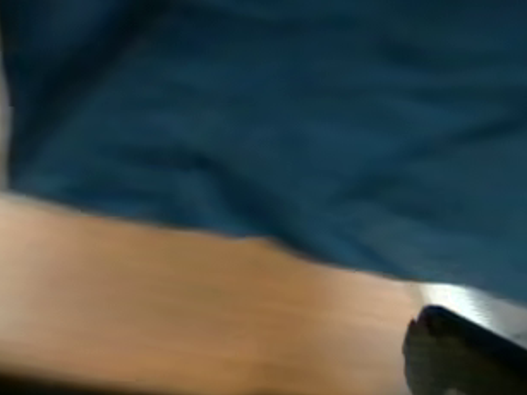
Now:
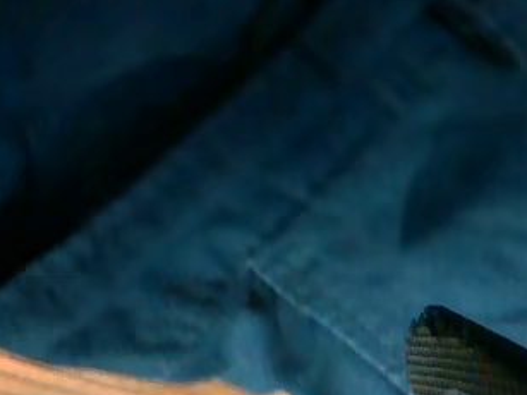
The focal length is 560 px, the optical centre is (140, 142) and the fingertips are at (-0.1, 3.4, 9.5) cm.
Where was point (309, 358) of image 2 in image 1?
[266, 205]
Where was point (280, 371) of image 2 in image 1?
[245, 216]
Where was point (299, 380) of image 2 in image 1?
[264, 223]
